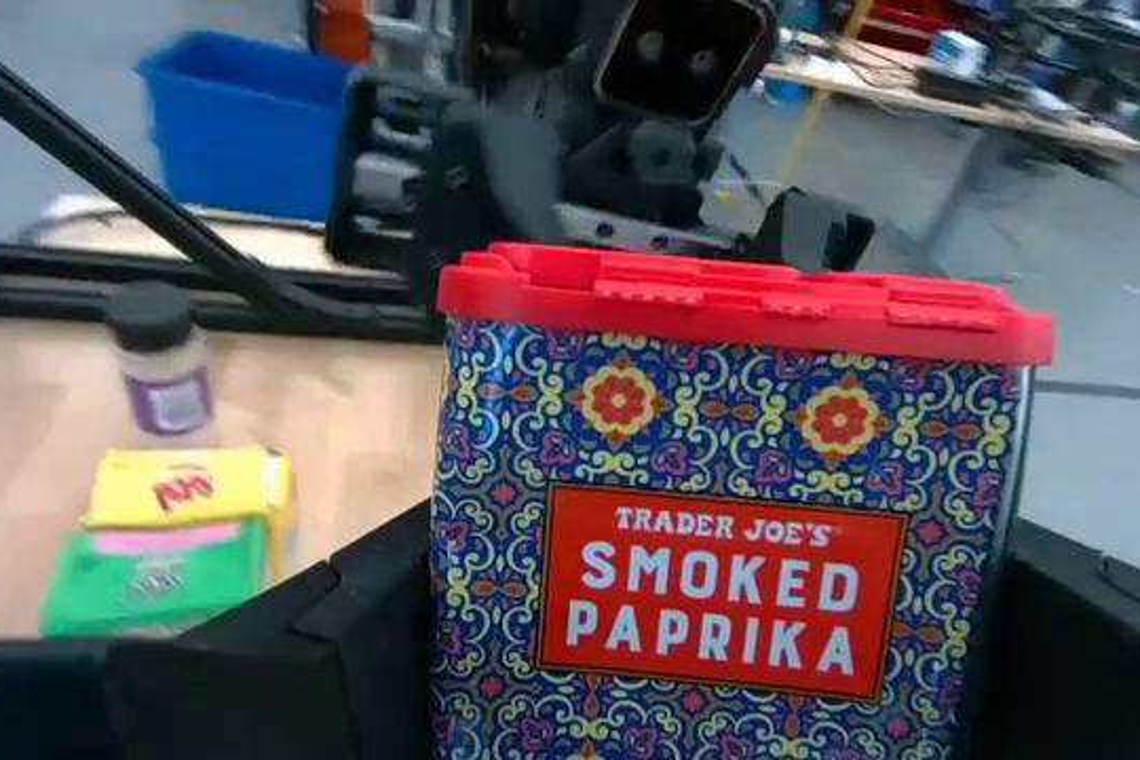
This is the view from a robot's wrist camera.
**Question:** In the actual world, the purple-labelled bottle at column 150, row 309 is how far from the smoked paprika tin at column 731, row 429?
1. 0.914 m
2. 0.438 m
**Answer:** 2

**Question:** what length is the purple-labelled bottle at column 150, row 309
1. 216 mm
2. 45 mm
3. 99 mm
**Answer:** 3

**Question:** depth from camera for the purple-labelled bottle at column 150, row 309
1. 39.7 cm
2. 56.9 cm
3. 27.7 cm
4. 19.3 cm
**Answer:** 1

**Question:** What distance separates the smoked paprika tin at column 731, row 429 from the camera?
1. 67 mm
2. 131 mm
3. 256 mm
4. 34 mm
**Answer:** 1

